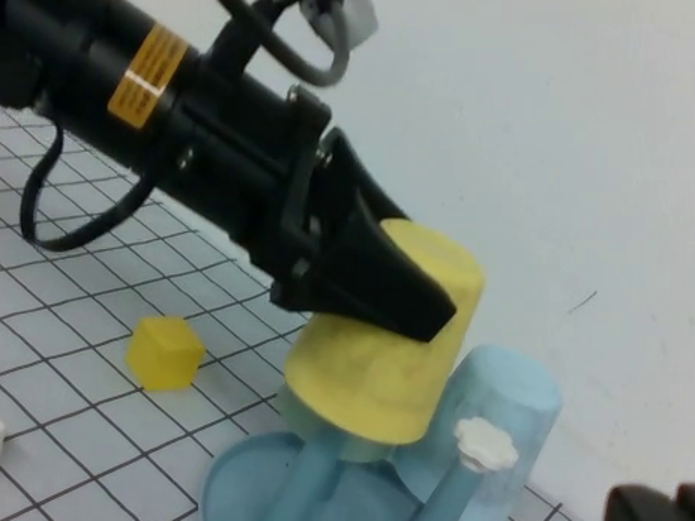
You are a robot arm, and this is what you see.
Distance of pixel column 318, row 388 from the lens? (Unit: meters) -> 0.362 m
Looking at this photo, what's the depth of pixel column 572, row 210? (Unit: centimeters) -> 56.2 cm
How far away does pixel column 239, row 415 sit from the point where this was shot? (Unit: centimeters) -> 53.3 cm
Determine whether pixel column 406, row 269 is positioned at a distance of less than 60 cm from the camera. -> yes
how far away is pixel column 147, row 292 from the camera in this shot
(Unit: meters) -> 0.600 m
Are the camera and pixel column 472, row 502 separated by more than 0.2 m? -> yes
